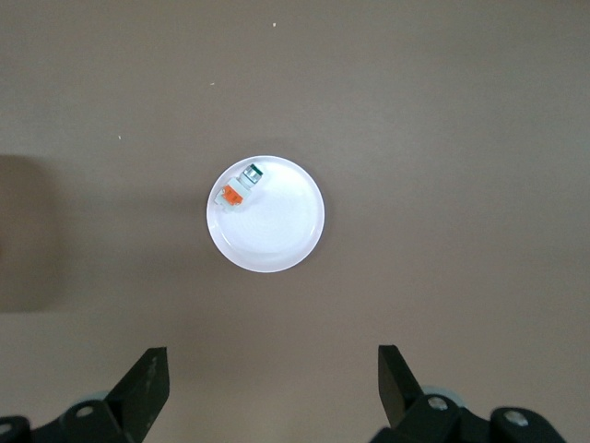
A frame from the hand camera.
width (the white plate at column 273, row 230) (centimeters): 18.4
